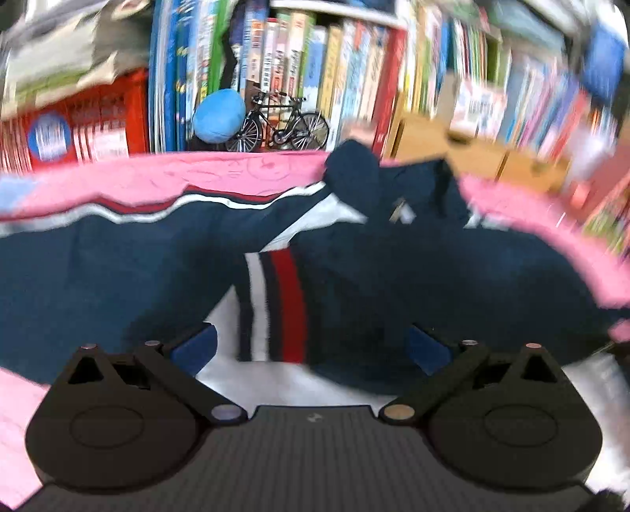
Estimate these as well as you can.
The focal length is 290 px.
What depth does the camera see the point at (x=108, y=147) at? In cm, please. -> About 32.0 cm.
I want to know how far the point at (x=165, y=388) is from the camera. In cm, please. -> About 6.6 cm.
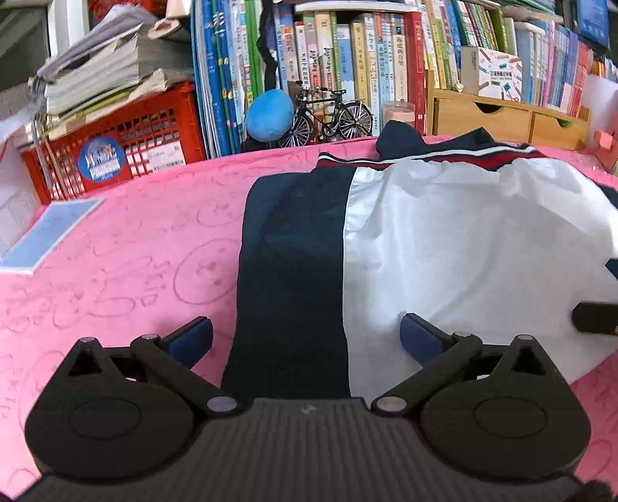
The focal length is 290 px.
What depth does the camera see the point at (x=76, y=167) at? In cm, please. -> About 35.4 cm.
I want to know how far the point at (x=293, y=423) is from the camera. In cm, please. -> About 5.4 cm.
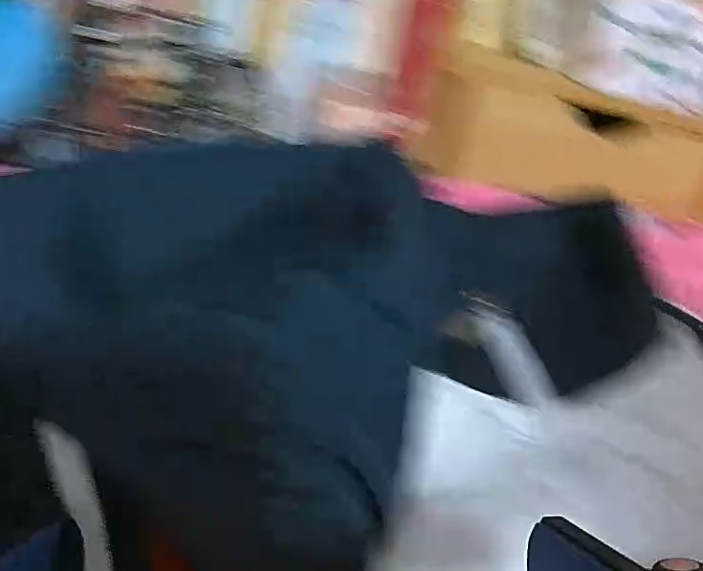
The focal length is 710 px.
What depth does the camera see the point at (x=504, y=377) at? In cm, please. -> About 28.5 cm.
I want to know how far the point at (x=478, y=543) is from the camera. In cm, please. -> About 20.4 cm.
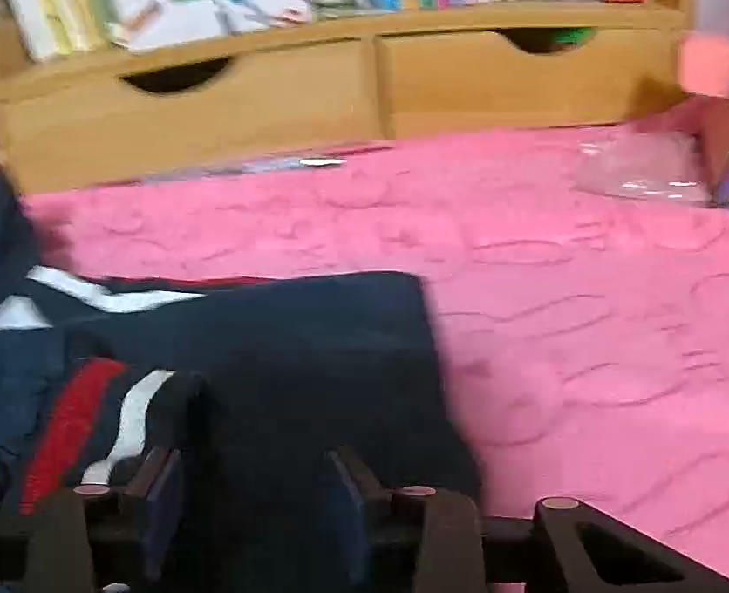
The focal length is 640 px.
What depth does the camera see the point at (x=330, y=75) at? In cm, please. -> About 38.8 cm.
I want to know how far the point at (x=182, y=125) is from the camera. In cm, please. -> About 38.4 cm.
